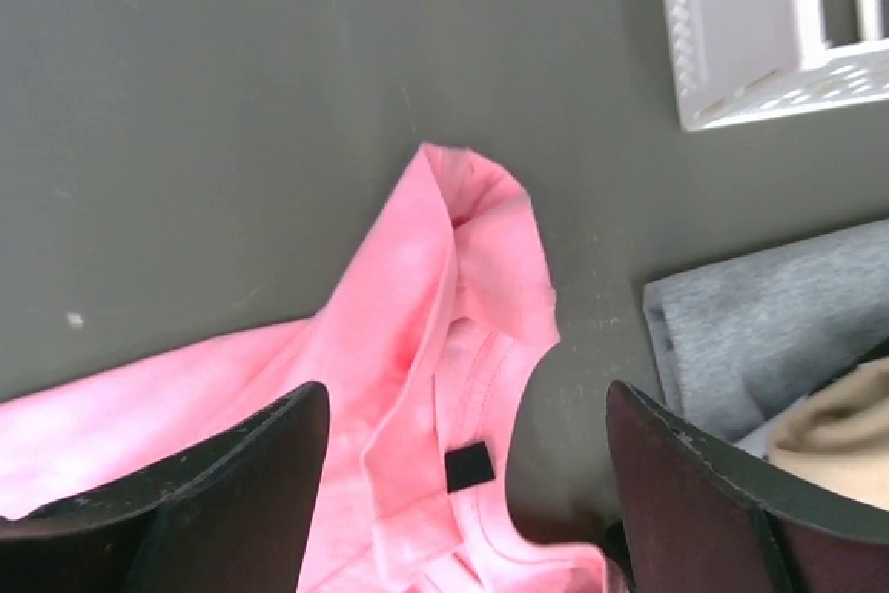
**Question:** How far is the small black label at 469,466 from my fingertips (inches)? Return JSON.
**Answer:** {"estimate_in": 3.9}

